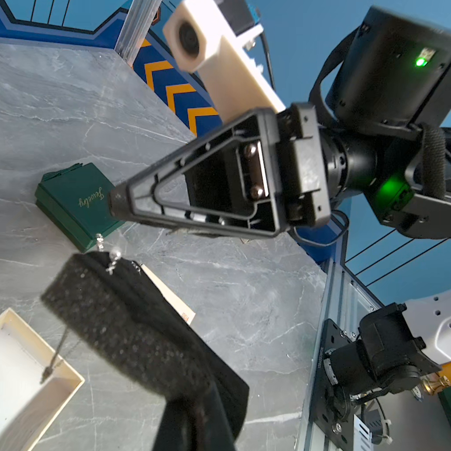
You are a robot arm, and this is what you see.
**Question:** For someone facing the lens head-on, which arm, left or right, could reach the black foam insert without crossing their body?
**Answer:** right

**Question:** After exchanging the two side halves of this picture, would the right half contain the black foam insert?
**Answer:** yes

